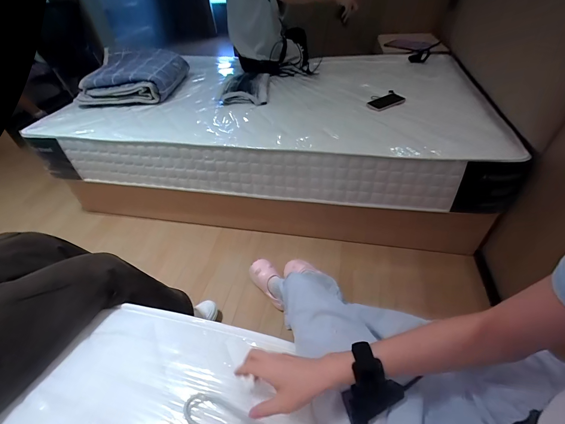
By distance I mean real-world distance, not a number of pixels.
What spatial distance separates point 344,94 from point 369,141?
351 mm

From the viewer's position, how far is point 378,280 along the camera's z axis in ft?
4.15

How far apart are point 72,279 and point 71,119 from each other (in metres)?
1.06

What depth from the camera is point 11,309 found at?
1.568ft

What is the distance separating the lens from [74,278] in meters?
0.55

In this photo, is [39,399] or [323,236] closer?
[39,399]

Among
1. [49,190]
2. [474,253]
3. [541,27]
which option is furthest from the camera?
[49,190]

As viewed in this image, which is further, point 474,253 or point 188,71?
point 188,71

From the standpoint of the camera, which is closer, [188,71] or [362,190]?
[362,190]

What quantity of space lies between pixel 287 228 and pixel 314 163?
1.330ft

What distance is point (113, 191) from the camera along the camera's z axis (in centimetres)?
140.6

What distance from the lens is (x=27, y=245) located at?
684 millimetres

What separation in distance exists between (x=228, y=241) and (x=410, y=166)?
855mm

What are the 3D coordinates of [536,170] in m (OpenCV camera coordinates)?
(0.820, -0.135, 0.914)

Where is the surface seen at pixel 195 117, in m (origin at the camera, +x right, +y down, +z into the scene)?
(-0.382, -0.415, 1.237)

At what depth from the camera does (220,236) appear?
4.467 feet

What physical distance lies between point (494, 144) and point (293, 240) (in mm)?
833

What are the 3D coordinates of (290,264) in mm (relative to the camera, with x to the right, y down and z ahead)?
(32, 200, 1082)

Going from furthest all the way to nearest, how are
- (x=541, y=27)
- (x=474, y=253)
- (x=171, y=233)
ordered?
(x=171, y=233) → (x=474, y=253) → (x=541, y=27)

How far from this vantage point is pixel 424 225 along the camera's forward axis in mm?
1174

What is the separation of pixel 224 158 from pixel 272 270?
479mm

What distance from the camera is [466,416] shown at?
0.34 meters

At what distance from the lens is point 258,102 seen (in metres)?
1.24
